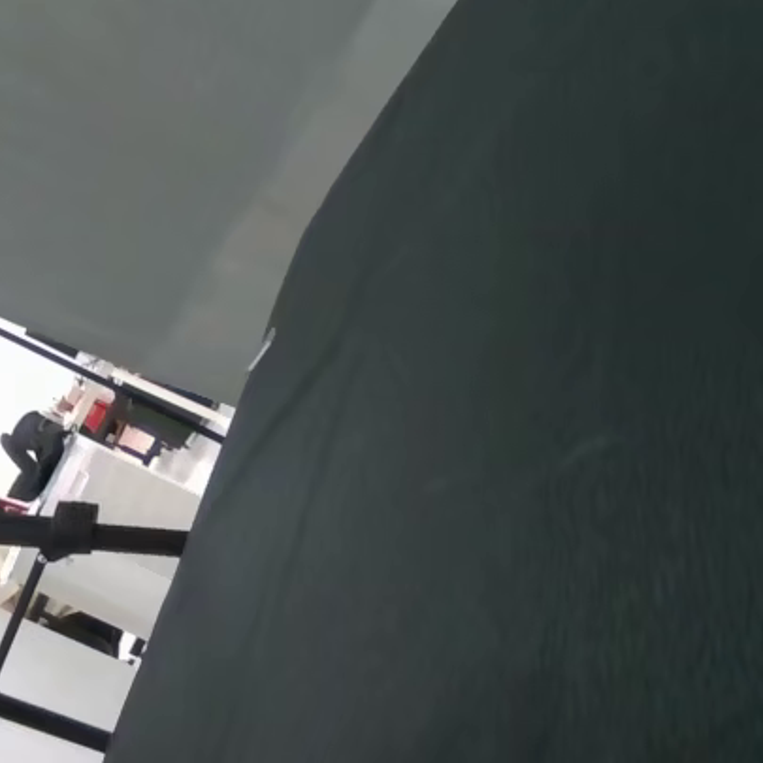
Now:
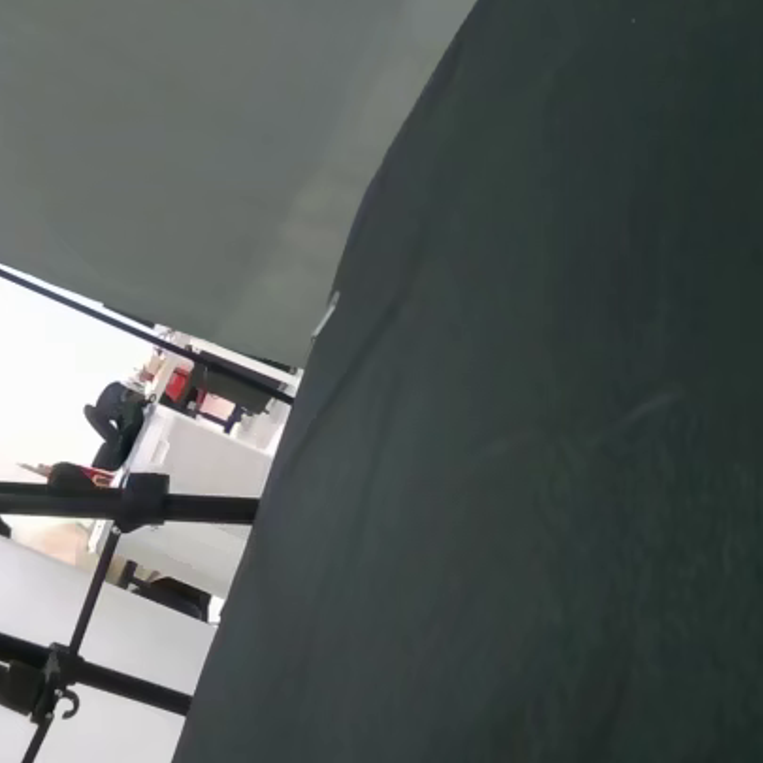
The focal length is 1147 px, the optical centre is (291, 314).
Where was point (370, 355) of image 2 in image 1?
[307, 391]
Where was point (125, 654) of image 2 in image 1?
[38, 687]
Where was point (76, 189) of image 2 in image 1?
[7, 214]
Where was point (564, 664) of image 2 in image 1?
[500, 689]
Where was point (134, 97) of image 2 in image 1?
[72, 125]
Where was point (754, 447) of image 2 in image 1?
[685, 488]
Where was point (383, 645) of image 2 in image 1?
[318, 674]
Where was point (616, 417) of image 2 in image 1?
[554, 457]
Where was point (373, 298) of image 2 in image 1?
[311, 336]
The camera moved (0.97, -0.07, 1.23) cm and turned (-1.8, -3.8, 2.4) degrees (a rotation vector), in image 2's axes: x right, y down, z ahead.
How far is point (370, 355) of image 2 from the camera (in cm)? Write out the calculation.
Match in image 1: (307, 391)
Lens distortion: small
With the camera's turn undone = (307, 391) rotated by (1.8, 3.8, -2.4) degrees = (386, 353)
Shift in x = 386 - 370 = 16 px
Pixels from centre = 386 - 291 = 95 px
Depth = (focal length · move right - pixels from centre · move ahead) / shift = (1147 · 0.97 - 95 · 1.23) / 16 = (1112.59 - 116.85) / 16 = 995.74 / 16 = 62.2 cm
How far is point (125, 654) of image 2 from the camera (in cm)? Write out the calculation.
Match in image 1: (38, 687)
Lens distortion: small
With the camera's turn undone = (38, 687) rotated by (1.8, 3.8, -2.4) degrees = (133, 652)
Shift in x = 133 - 125 = 8 px, too small to triangulate
Estimated depth ≈ 220.4 cm
